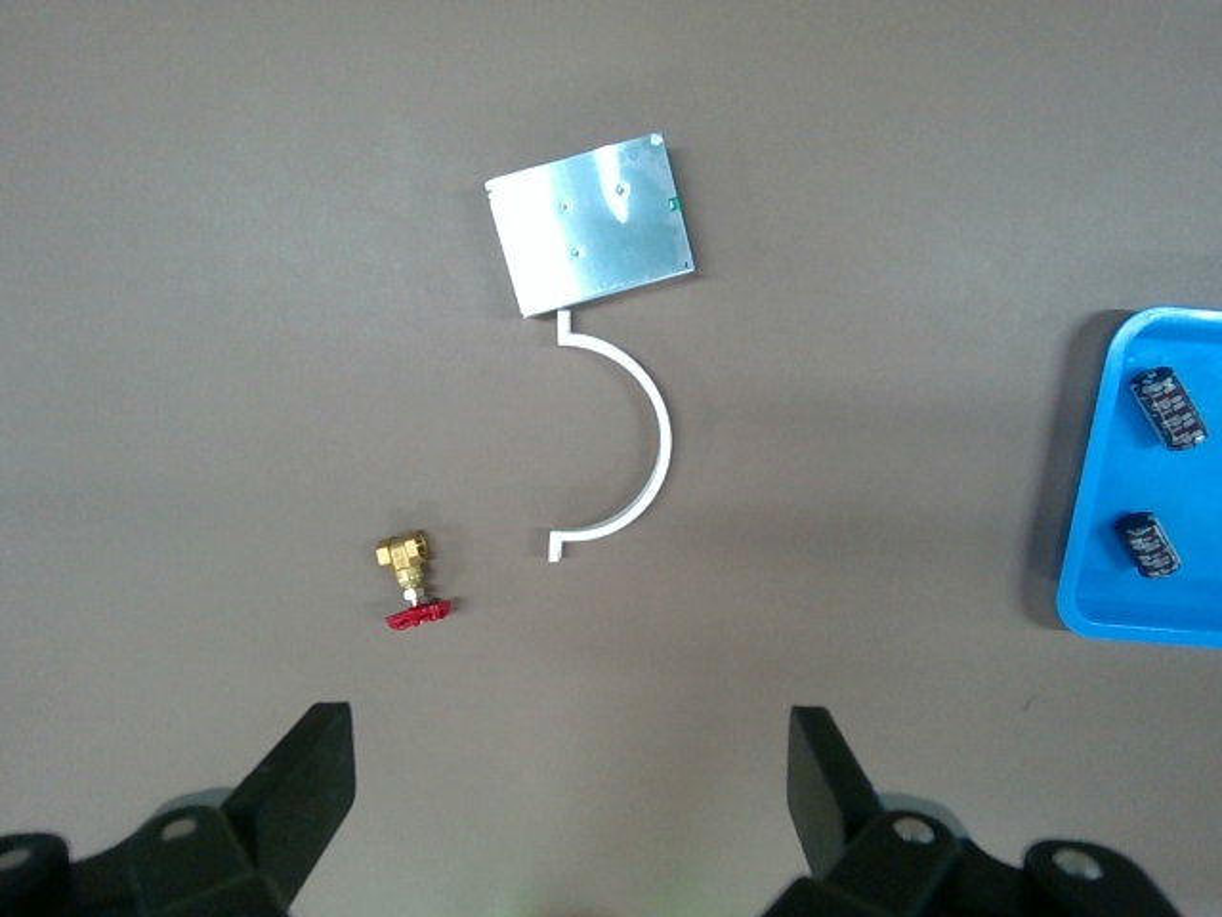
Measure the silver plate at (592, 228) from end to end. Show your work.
True size ≈ 13.0 cm
Opposite edges: (502, 250), (679, 200)
Size in pixels = √((679 - 502)² + (250 - 200)²) = 184 px
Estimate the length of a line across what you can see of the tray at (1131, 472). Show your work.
True size ≈ 26.1 cm
Opposite edges: (1139, 314), (1139, 640)
Size in pixels = 640 - 314 = 326 px
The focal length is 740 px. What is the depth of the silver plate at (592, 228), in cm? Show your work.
Depth = focal length × true size / size in pixels = 740 × 13.0 / 184 = 52.3 cm
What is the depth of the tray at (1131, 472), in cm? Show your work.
Depth = focal length × true size / size in pixels = 740 × 26.1 / 326 = 59.2 cm
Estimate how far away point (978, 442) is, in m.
0.594
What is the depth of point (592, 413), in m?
0.593
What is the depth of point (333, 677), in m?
0.641
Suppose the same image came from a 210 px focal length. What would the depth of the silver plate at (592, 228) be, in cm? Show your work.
Depth = focal length × true size / size in pixels = 210 × 13.0 / 184 = 14.8 cm
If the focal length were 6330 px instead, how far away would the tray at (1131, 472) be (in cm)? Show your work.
Depth = focal length × true size / size in pixels = 6330 × 26.1 / 326 = 506.8 cm
